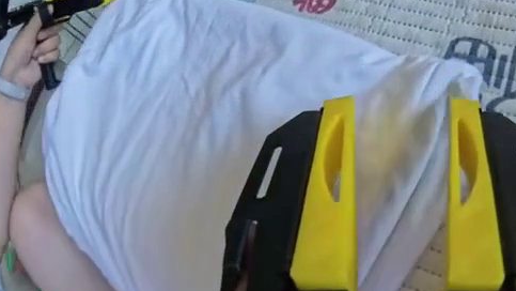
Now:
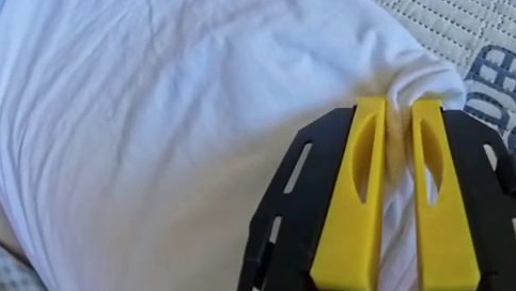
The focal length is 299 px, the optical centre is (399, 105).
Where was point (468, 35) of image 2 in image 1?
[436, 35]
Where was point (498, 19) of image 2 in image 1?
[461, 13]
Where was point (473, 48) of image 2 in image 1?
[442, 45]
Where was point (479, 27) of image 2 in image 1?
[445, 25]
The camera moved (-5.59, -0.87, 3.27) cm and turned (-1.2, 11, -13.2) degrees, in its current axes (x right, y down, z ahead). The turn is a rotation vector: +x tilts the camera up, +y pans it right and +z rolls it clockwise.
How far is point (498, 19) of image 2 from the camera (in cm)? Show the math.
Same point in image 1: (461, 13)
Lens distortion: small
Corrected for the turn = (461, 13) rotated by (1.2, -11, 13.2) degrees = (423, 19)
Shift in x = 423 - 498 = -75 px
Pixels from centre = 423 - 399 = 24 px
Depth = (focal length * move right - pixels from centre * move ahead) / shift = (299 * (-5.59) - 24 * 3.27) / (-75) = (-1671.41 - 78.48) / (-75) = -1749.89 / (-75) = 23.3 cm
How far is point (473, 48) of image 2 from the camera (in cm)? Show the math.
Same point in image 1: (442, 45)
Lens distortion: small
Corrected for the turn = (442, 45) rotated by (1.2, -11, 13.2) degrees = (398, 44)
Shift in x = 398 - 473 = -75 px
Pixels from centre = 398 - 399 = -1 px
Depth = (focal length * move right - pixels from centre * move ahead) / shift = (299 * (-5.59) - (-1) * 3.27) / (-75) = (-1671.41 - (-3.27)) / (-75) = -1668.14 / (-75) = 22.2 cm
